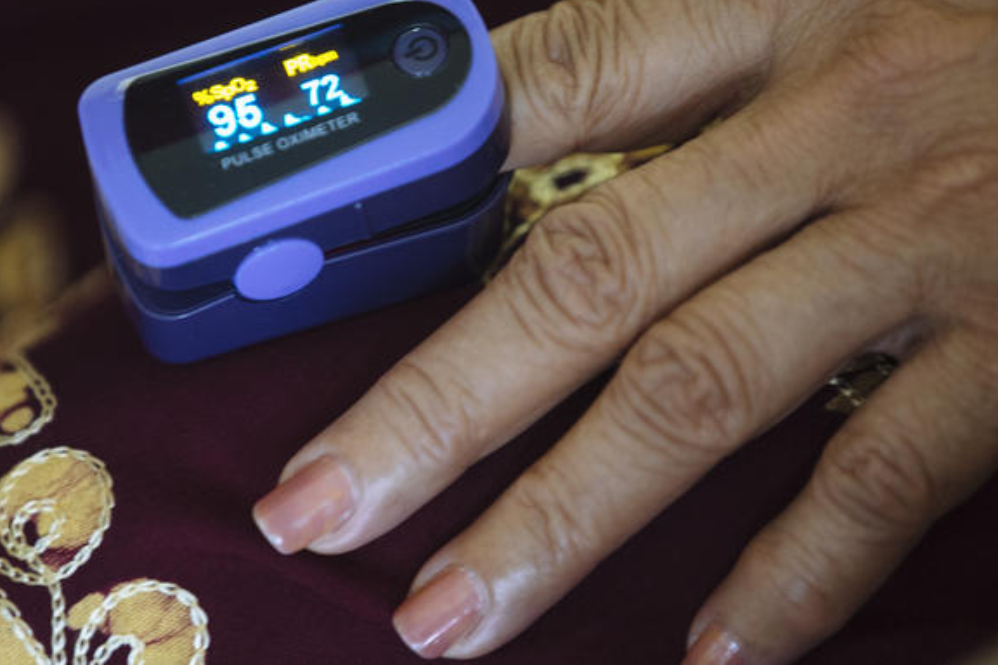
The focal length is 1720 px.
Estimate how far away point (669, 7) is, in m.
0.245
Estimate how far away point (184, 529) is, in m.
0.216
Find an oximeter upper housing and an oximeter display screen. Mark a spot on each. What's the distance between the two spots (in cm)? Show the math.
Oximeter upper housing: at (300, 167), depth: about 21.7 cm
Oximeter display screen: at (288, 101), depth: about 22.3 cm
Difference across the image: about 0.9 cm
Depth difference = 22.3 - 21.7 = 0.6 cm
Straight-line distance = sqrt(difference across the image^2 + depth difference^2) = sqrt(0.9^2 + 0.6^2) = 1.1 cm
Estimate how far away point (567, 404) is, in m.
0.230
